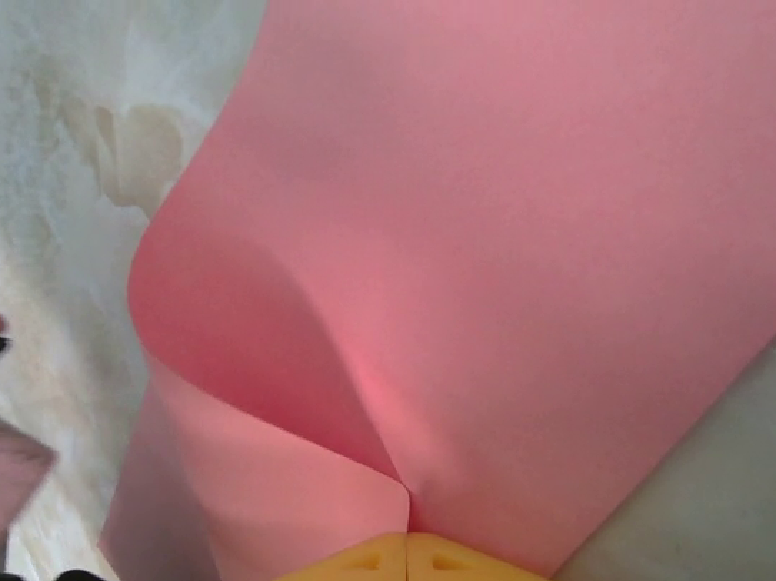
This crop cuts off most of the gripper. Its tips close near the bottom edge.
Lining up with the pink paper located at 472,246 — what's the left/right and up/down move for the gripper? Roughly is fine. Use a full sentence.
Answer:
The gripper is lined up with the pink paper located at 472,246 once it moves 0 inches to the right and 2 inches up.
